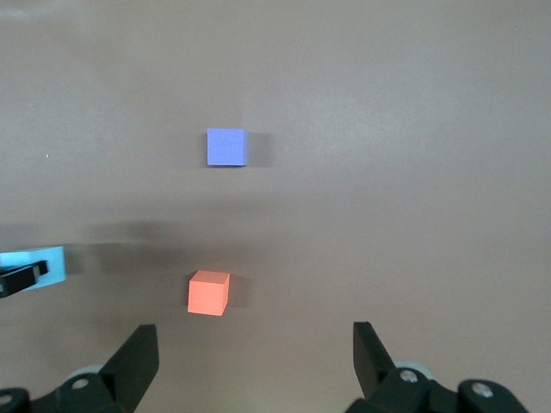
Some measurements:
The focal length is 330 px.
(1) Which way do you shift the gripper sideways to widen the gap between it and the blue block at 226,144?
Solution: Right.
(2) Is the orange block at 209,287 more than 19 cm distant from the gripper fingertips along a straight line? Yes or no?
Solution: Yes.
(3) After the gripper moves 20 cm in its pointing direction, are the fingertips short of the point level with the blue block at 226,144? Yes or no?
Solution: Yes.
(4) Up or down in the image: which way must the orange block at 209,287 move to reach the blue block at 226,144?
Solution: Up.
